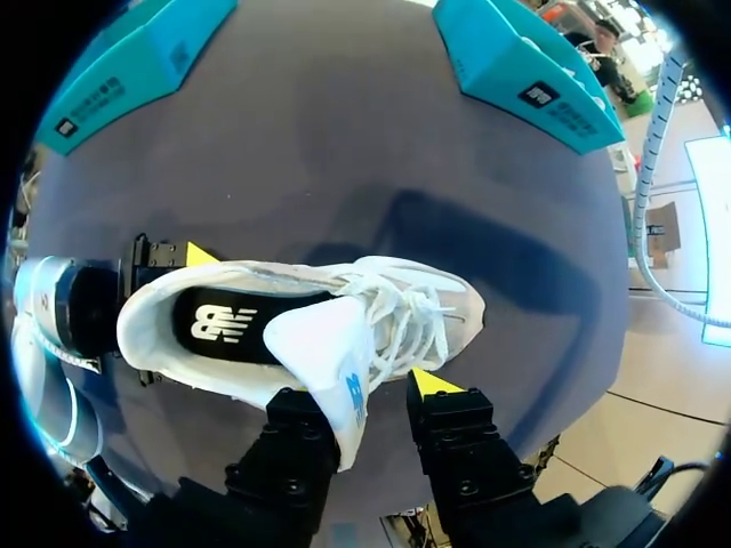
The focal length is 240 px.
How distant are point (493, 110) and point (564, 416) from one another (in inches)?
23.95

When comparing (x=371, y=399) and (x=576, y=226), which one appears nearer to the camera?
(x=371, y=399)

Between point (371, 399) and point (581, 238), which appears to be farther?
point (581, 238)

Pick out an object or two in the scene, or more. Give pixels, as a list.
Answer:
- tongue (326, 343)

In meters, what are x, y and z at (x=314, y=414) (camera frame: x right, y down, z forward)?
(-0.025, 0.050, 0.077)

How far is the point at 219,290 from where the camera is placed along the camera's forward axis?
0.514 ft

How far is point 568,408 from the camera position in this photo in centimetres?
34.7

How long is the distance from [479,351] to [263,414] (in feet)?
0.844

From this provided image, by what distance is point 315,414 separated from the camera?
3.03 inches

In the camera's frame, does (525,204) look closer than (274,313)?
No

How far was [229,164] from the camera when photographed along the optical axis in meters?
0.187

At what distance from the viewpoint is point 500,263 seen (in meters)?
0.273

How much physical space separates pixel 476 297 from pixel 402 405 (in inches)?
5.76

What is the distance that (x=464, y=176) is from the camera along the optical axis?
0.257m

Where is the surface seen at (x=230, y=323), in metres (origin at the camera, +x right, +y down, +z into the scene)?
(-0.118, 0.034, 0.160)

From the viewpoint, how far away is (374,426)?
0.766 ft

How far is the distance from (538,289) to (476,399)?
0.938ft

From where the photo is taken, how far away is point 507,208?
0.905 feet
